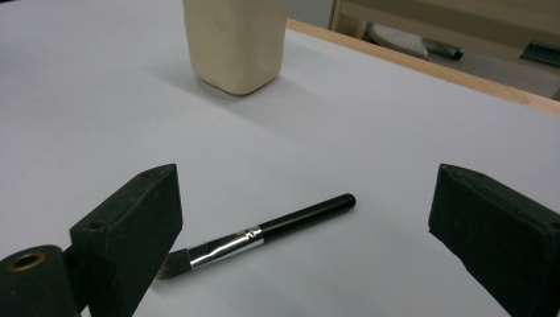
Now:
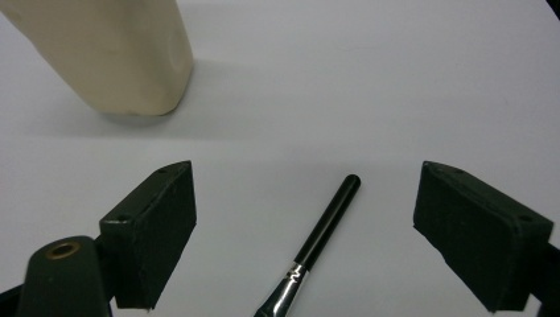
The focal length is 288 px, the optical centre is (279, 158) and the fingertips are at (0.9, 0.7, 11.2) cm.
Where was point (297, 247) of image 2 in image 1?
[269, 221]
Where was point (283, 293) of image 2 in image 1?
[232, 241]
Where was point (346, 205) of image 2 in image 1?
[332, 213]
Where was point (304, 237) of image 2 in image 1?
[280, 217]
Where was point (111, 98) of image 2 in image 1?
[207, 65]
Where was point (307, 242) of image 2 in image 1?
[278, 218]
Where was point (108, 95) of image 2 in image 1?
[206, 62]
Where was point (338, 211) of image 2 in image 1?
[320, 213]
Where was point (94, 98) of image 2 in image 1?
[197, 61]
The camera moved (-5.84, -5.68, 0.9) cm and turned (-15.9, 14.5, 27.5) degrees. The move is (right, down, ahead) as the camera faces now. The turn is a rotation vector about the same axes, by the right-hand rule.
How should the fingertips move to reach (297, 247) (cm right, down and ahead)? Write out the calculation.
Same point in image 1: (269, 221)
Lens distortion: small
Without the rotation = (269, 221) rotated by (15.9, -14.5, -27.5) degrees = (209, 158)
Parallax in y = 158 - 247 = -89 px
Pixels from centre = 158 - 158 = 0 px
Depth = (focal length × move down - pixels from centre × move ahead) / parallax = (288 × (-5.68) - 0 × 0.9) / (-89) = (-1635.84 - 0) / (-89) = -1635.84 / (-89) = 18.4 cm
Right of the camera = (x - centre x) × depth / focal length = (297 - 279) × 18.4 / 288 = 1.1 cm
Down from the camera = (y - centre y) × depth / focal length = (247 - 158) × 18.4 / 288 = 5.7 cm
From the fingertips = (right, down, depth) - fingertips = (1.1, 5.7, 18.4) - (0.9, 0.7, 11.2) = (0.2, 5.0, 7.2) cm
If I closed now, would that point be between the fingertips? no
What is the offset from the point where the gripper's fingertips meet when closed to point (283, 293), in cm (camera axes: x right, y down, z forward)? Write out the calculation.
Same point in image 1: (232, 241)
Lens distortion: small
Without the rotation = (232, 241) rotated by (15.9, -14.5, -27.5) degrees = (186, 193)
Parallax in y = 193 - 293 = -100 px
Pixels from centre = 193 - 158 = 35 px
Depth = (focal length × move down - pixels from centre × move ahead) / parallax = (288 × (-5.68) - 35 × 0.9) / (-100) = (-1635.84 - 31.5) / (-100) = -1667.34 / (-100) = 16.7 cm
Right of the camera = (x - centre x) × depth / focal length = (283 - 279) × 16.7 / 288 = 0.2 cm
Down from the camera = (y - centre y) × depth / focal length = (293 - 158) × 16.7 / 288 = 7.8 cm
From the fingertips = (right, down, depth) - fingertips = (0.2, 7.8, 16.7) - (0.9, 0.7, 11.2) = (-0.7, 7.1, 5.5) cm
If I closed now, would that point be between the fingertips? no
